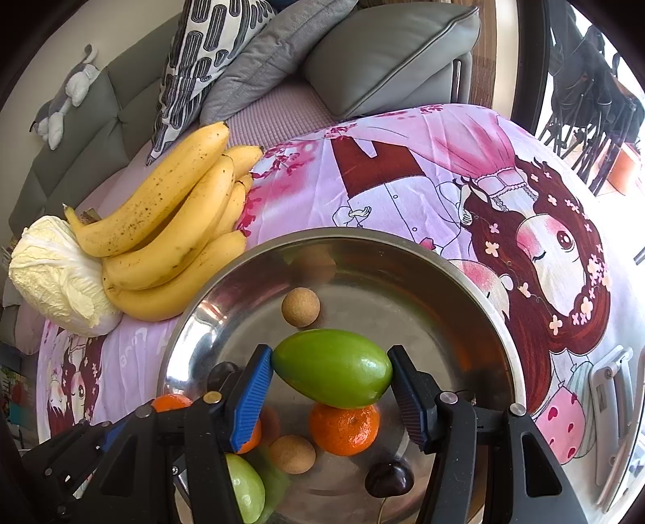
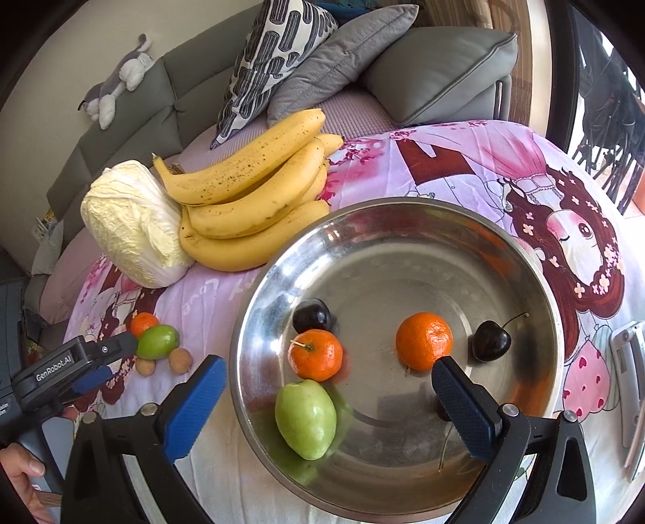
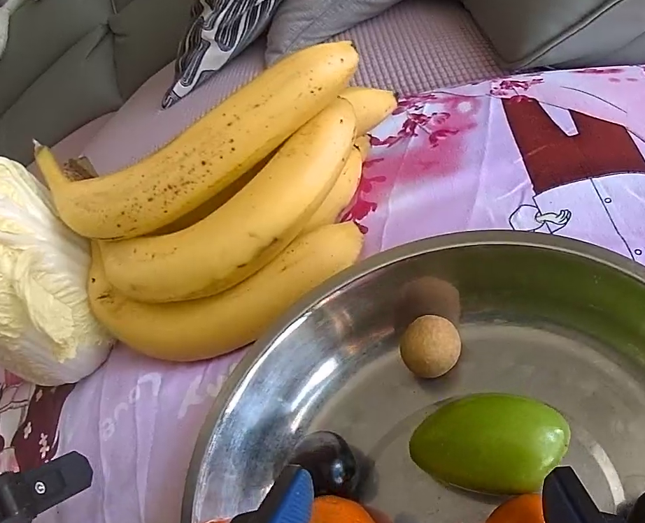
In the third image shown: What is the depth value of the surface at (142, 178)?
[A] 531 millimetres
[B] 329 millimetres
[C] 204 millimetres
C
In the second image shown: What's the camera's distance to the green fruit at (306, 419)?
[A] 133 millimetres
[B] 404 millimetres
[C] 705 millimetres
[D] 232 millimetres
A
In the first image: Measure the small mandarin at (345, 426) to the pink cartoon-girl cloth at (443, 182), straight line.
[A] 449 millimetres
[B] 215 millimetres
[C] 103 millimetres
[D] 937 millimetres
B
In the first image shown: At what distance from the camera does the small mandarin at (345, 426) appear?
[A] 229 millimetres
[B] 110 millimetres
B
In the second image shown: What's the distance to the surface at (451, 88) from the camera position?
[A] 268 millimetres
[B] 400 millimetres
A
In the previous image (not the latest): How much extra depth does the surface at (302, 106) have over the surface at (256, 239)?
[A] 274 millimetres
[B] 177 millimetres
B
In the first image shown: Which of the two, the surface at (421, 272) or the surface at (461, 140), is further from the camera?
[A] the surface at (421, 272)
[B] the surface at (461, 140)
B
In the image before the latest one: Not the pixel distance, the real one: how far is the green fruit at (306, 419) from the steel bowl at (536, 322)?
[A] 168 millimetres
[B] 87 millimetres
A
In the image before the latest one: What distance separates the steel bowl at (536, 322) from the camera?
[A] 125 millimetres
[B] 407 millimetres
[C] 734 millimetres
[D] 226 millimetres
A
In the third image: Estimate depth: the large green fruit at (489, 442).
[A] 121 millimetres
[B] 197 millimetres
A
